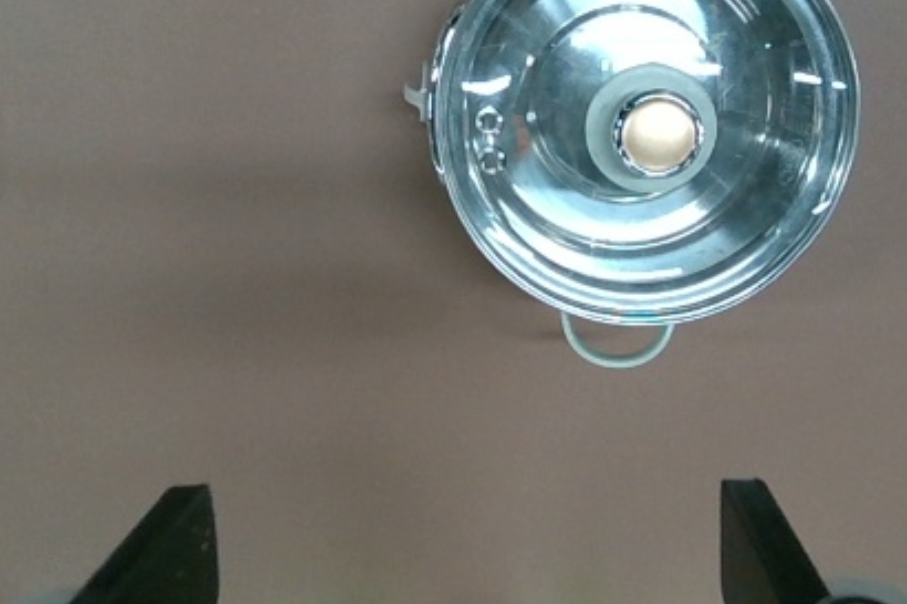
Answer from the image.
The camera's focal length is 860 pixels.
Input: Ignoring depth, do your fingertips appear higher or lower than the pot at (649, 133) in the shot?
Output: lower
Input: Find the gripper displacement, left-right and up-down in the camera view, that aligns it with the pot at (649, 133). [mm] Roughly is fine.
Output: right by 76; up by 54
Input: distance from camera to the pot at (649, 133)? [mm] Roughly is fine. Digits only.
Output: 435
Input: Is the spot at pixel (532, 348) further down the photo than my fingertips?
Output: no
